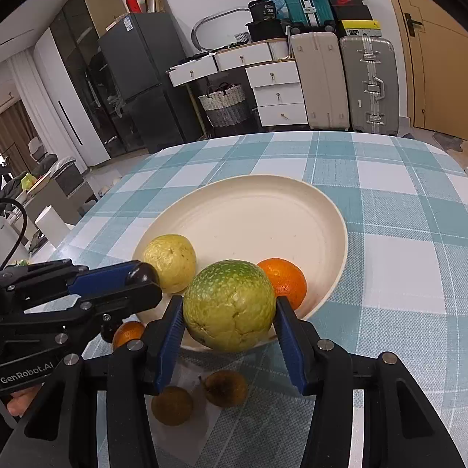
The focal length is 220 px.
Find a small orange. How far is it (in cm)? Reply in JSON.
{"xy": [288, 281], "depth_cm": 13.8}
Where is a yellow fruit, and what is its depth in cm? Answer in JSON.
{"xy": [171, 254], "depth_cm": 17.1}
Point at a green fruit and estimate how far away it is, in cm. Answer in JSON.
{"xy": [229, 301], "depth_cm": 9.6}
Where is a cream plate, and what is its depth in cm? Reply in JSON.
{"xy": [254, 218], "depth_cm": 22.9}
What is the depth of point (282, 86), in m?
1.162
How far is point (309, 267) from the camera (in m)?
0.171
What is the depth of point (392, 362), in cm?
5.8
